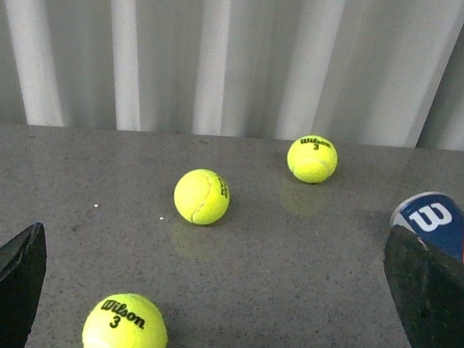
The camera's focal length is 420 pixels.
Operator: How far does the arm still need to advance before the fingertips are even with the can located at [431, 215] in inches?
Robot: 10.0 inches
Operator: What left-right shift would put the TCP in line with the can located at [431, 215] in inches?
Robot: Right: 10.0 inches
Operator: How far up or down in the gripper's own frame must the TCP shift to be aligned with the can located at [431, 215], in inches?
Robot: Down: 7.6 inches
